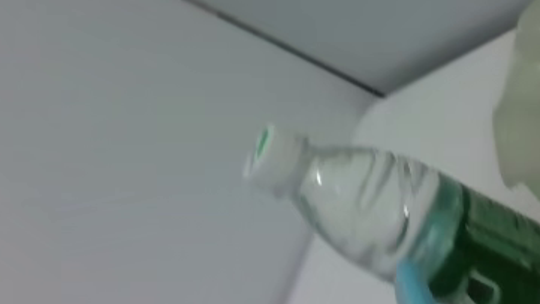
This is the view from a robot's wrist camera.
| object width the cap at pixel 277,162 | 2.6 centimeters. |
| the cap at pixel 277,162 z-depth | 41.9 centimeters. |
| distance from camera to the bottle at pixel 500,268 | 42.1 centimeters. |
